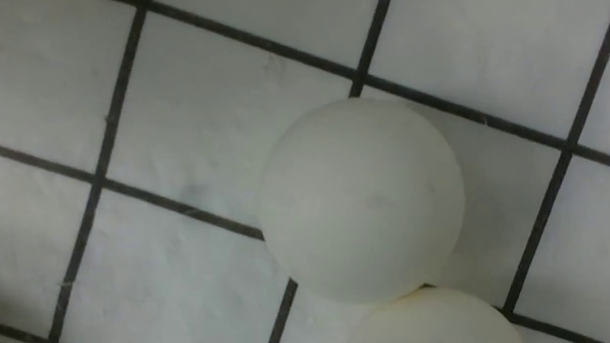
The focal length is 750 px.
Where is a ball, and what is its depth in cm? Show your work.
Location: (362, 185)
Endpoints: (261, 197), (463, 204)
Span in pixels = sqrt((463 - 261)**2 + (204 - 197)**2) = 202 px
Real span ~ 4.1 cm
Distance from the camera = focal length * real span / span in pixels = 750 * 4.1 / 202 = 15.2 cm
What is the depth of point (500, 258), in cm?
17.4
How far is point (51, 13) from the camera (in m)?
0.17
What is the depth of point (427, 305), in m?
0.15
